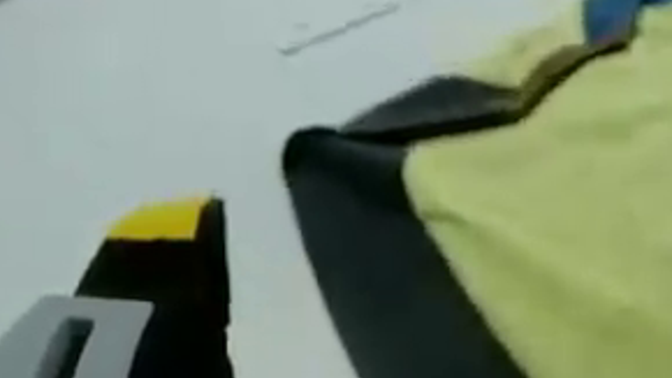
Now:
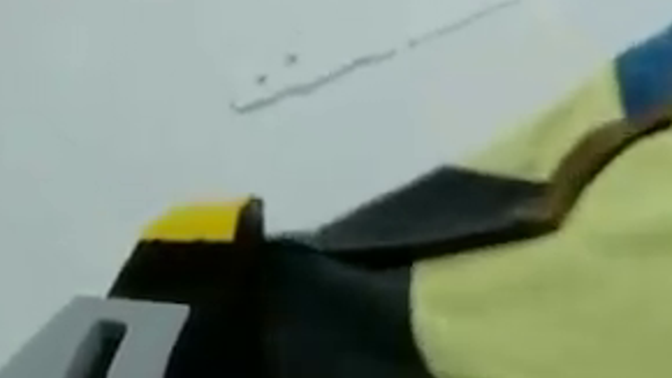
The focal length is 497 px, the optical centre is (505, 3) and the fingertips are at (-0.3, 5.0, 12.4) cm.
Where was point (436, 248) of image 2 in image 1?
[428, 131]
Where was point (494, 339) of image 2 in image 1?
[468, 191]
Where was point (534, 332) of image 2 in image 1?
[497, 187]
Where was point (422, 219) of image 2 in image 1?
[418, 110]
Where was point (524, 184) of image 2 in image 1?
[500, 88]
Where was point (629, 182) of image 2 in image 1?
[586, 87]
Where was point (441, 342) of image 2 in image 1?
[426, 191]
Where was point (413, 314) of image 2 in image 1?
[406, 173]
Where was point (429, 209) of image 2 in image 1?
[424, 104]
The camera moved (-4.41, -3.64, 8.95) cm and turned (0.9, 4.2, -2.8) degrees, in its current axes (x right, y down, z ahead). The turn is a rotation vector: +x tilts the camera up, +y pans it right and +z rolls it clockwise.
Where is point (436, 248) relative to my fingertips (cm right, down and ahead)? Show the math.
Same point in image 1: (428, 131)
Lens distortion: too large to triangulate
Estimated depth ≈ 22.6 cm
Right of the camera ≈ -3.5 cm
Down from the camera ≈ 12.3 cm
From the fingertips = (right, down, depth) - fingertips = (-3.5, 12.3, 22.6) - (-0.3, 5.0, 12.4) = (-3.2, 7.3, 10.2) cm
Between the fingers? no
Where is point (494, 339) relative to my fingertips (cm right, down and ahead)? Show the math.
Same point in image 1: (468, 191)
Lens distortion: too large to triangulate
Estimated depth ≈ 18.4 cm
Right of the camera ≈ -0.5 cm
Down from the camera ≈ 15.0 cm
From the fingertips = (right, down, depth) - fingertips = (-0.5, 15.0, 18.4) - (-0.3, 5.0, 12.4) = (-0.2, 10.0, 6.0) cm
Between the fingers? no
